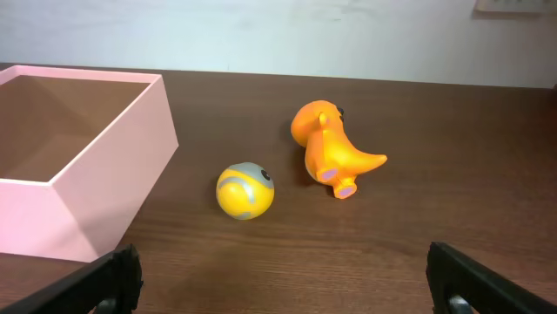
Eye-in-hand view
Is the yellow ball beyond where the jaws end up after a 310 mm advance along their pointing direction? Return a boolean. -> False
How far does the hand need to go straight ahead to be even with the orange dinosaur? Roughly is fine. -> 205 mm in the pointing direction.
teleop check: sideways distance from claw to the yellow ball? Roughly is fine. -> Something like 32 mm left.
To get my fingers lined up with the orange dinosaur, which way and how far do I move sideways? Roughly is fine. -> About 63 mm right.
